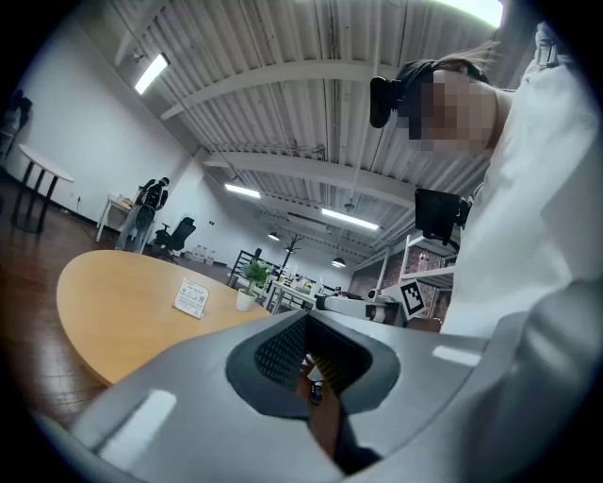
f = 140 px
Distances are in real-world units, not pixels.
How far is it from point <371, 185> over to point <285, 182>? Approx. 2.42 m.
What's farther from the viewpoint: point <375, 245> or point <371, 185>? Point <375, 245>.
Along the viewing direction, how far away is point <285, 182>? Approx. 3.86 m.
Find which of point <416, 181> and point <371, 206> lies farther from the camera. Point <371, 206>.
